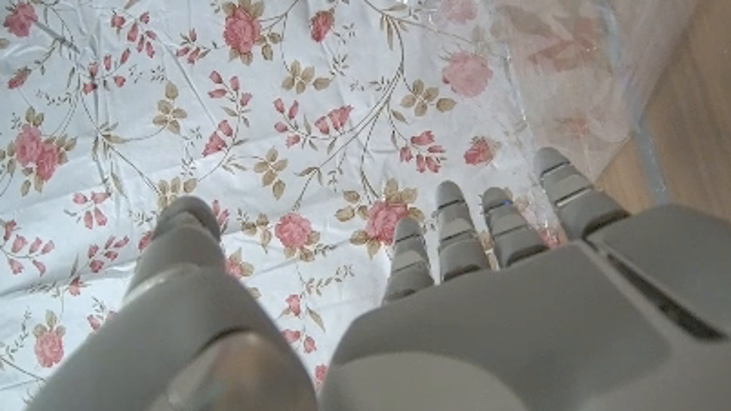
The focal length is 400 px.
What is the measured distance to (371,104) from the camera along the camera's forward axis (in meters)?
0.559

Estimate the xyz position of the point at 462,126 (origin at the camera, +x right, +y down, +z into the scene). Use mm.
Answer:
(132, -98, 527)

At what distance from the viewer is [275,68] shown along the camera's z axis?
59.5cm

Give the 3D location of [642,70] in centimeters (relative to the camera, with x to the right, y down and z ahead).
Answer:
(14.8, -6.6, 19.9)

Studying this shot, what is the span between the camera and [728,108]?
0.147m

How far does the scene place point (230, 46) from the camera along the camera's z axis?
1.985ft

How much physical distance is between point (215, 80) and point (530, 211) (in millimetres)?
479

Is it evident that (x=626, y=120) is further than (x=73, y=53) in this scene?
No

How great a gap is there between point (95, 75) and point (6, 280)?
0.318 metres

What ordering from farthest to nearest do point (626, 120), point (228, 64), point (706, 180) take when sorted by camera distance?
point (228, 64)
point (626, 120)
point (706, 180)

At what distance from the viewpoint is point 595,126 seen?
277 mm

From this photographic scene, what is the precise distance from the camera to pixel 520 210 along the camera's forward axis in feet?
1.649

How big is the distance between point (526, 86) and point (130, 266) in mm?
584

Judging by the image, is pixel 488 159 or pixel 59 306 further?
pixel 59 306

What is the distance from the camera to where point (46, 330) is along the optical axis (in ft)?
2.132

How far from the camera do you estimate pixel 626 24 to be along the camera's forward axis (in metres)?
0.201

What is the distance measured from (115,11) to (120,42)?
47 millimetres

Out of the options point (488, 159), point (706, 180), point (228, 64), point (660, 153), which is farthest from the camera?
point (228, 64)

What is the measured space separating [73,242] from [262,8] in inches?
17.07

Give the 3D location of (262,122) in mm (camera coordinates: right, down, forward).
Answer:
(-147, -113, 600)

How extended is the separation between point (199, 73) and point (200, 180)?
0.481 ft

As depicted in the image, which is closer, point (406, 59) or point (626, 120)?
point (626, 120)

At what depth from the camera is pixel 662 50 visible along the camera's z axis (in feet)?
0.579
